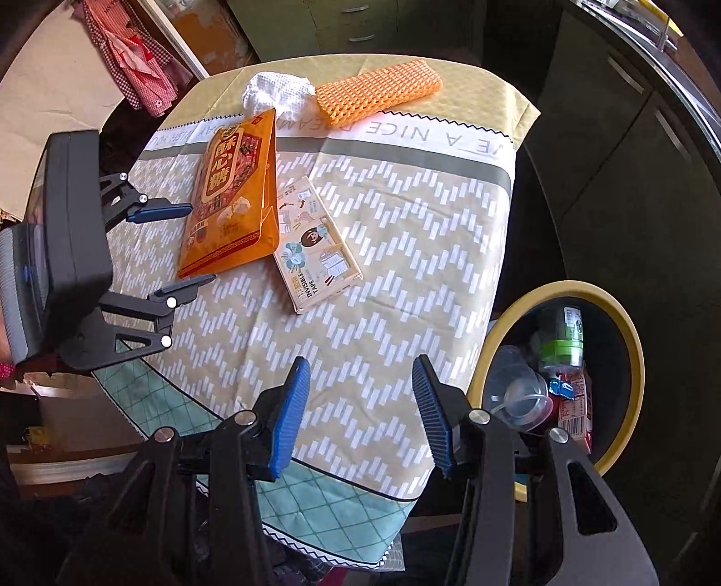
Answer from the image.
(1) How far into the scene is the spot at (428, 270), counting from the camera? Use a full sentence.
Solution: From the viewpoint of this photo, the spot at (428, 270) is 21.1 centimeters away.
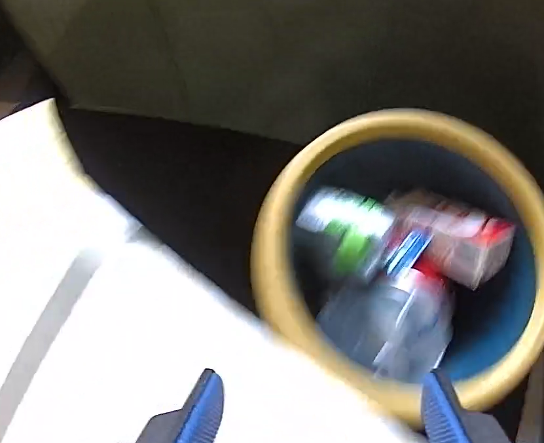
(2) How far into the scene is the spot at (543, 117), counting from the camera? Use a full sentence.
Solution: From the viewpoint of this photo, the spot at (543, 117) is 57.9 centimeters away.
